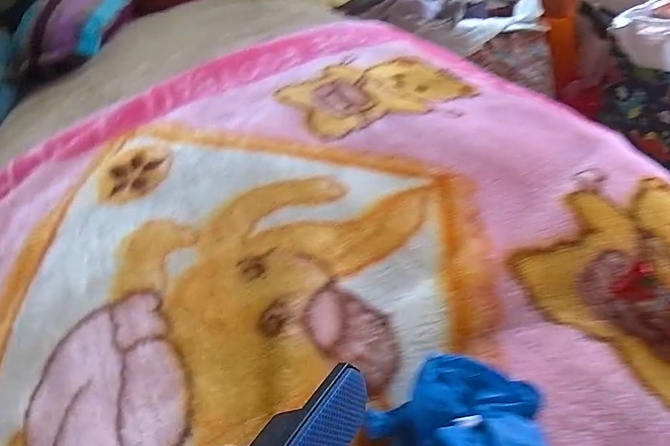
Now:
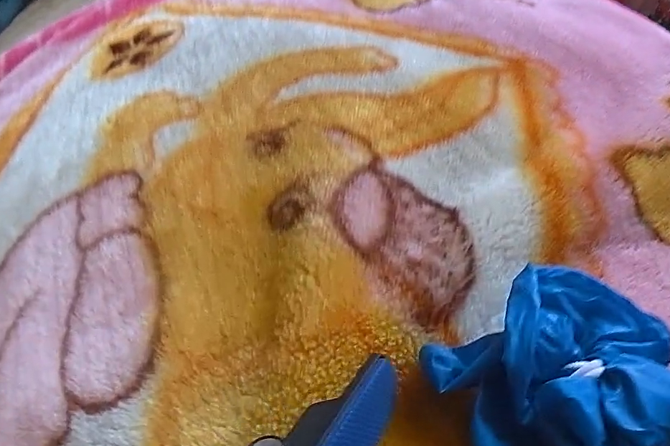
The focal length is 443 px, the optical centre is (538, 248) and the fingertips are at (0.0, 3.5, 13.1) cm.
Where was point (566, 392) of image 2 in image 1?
[448, 436]
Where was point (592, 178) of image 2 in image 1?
[492, 279]
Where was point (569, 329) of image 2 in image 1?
[457, 396]
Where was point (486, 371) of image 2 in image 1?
[400, 424]
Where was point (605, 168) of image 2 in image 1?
[502, 269]
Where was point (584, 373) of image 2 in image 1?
[464, 424]
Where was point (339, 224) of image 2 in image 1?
[309, 332]
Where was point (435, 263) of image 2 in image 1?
[372, 356]
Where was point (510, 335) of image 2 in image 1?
[415, 401]
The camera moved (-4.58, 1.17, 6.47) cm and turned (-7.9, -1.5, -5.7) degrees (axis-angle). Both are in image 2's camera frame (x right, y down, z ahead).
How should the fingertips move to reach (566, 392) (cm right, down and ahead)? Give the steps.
Same point in image 1: (448, 436)
Lens distortion: too large to triangulate
Depth ≈ 10.3 cm
Right of the camera ≈ 0.7 cm
Down from the camera ≈ 3.5 cm
From the fingertips = (right, down, depth) − fingertips = (0.7, 3.5, 10.3) − (0.0, 3.5, 13.1) = (0.7, 0.0, -2.8) cm
Between the fingers? maybe
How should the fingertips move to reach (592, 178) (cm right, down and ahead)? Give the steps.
Same point in image 1: (492, 279)
Lens distortion: small
With the camera's turn undone = (492, 279) rotated by (7.9, 1.5, 5.7) degrees = (504, 214)
Disparity in x = 504 − 592 = -88 px
Pixels from centre = 504 − 538 = -34 px
Depth = (focal length × move right − pixels from centre × move ahead) / disparity = (443 × (-4.58) − (-34) × 6.47) / (-88) = (-2028.94 − (-219.98)) / (-88) = -1808.96 / (-88) = 20.6 cm
Right of the camera = (x − centre x) × depth / focal length = (592 − 538) × 20.6 / 443 = 2.5 cm
Down from the camera = (y − centre y) × depth / focal length = (178 − 248) × 20.6 / 443 = -3.3 cm
From the fingertips = (right, down, depth) − fingertips = (2.5, -3.3, 20.6) − (0.0, 3.5, 13.1) = (2.5, -6.8, 7.5) cm
Between the fingers? no
